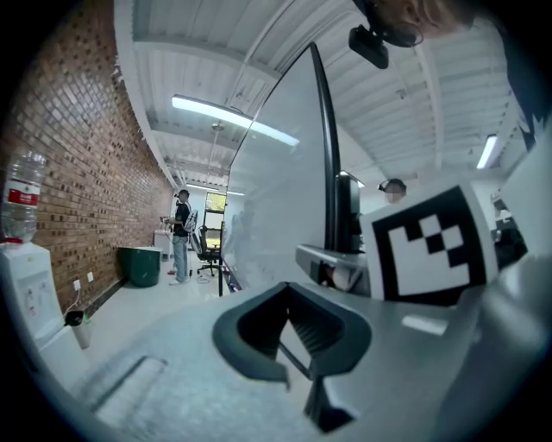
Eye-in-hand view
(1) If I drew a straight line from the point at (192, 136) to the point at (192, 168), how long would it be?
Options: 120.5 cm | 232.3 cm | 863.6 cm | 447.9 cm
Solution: 120.5 cm
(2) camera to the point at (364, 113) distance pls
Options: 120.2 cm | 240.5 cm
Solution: 120.2 cm
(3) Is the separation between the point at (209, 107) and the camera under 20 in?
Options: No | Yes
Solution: No
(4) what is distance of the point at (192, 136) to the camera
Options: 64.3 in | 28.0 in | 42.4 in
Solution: 64.3 in
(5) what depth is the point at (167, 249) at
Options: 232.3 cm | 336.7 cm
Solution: 232.3 cm
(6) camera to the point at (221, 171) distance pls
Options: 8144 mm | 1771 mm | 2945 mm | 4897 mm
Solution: 2945 mm
